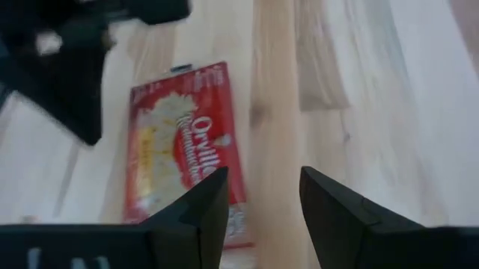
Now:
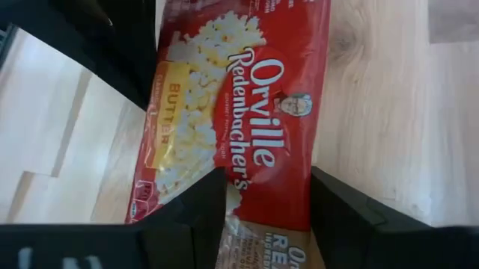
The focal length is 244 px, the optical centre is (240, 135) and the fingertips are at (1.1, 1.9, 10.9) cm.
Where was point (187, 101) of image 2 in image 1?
[155, 150]
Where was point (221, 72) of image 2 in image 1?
[174, 128]
